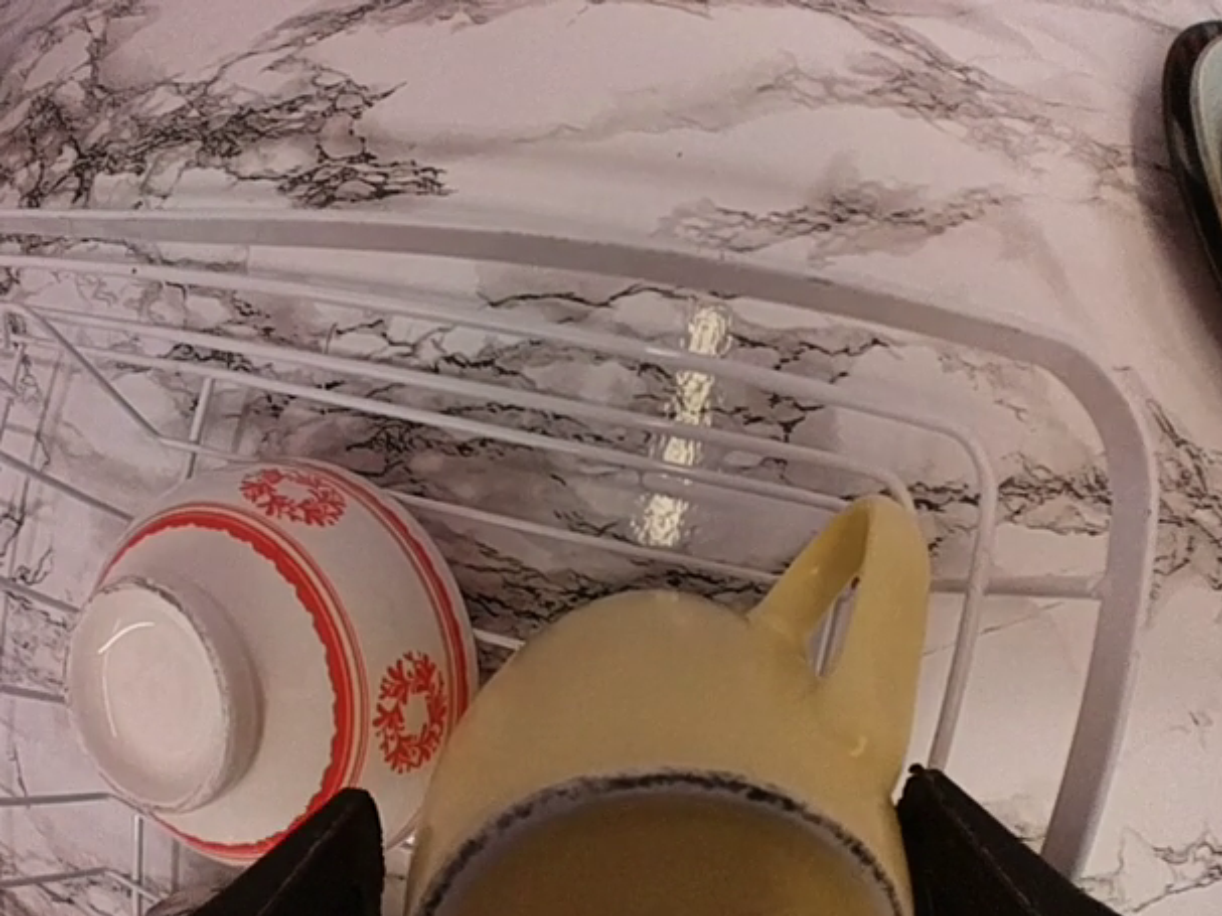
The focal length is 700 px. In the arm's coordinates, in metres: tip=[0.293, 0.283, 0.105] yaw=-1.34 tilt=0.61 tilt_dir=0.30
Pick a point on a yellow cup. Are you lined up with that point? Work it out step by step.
Yellow cup: pixel (665, 766)
Spot straight below the gripper: (636, 829)
Gap right in the image ≈ 0.003 m
Gap up in the image ≈ 0.019 m
Image right, in the arm's axes = (cos(yaw), sin(yaw)) = (cos(-1.34), sin(-1.34)) = (0.229, -0.973)
Image up, in the arm's axes = (-sin(yaw), cos(yaw)) = (0.973, 0.229)
Move = gap right · image right + gap up · image up = 0.003 · (0.229, -0.973) + 0.019 · (0.973, 0.229) = (0.019, 0.001) m
New position = tip + move = (0.293, 0.283) + (0.019, 0.001) = (0.312, 0.284) m
Distance to move = √(0.019² + 0.001²) = 0.019 m
Lined up (within 0.02 m)? 0.019 < 0.02, so yes
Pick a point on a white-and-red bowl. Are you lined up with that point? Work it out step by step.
White-and-red bowl: pixel (262, 685)
Spot straight below the gripper: (636, 829)
Gap right in the image ≈ -0.073 m
Gap up in the image ≈ 0.015 m
Image right, in the arm's axes = (cos(yaw), sin(yaw)) = (cos(-1.34), sin(-1.34)) = (0.229, -0.973)
Image up, in the arm's axes = (-sin(yaw), cos(yaw)) = (0.973, 0.229)
Move = gap right · image right + gap up · image up = -0.073 · (0.229, -0.973) + 0.015 · (0.973, 0.229) = (-0.002, 0.074) m
New position = tip + move = (0.293, 0.283) + (-0.002, 0.074) = (0.291, 0.357) m
Distance to move = √((-0.002)² + 0.074²) = 0.074 m
Lined up (within 0.02 m)? 0.074 ≥ 0.02, so no
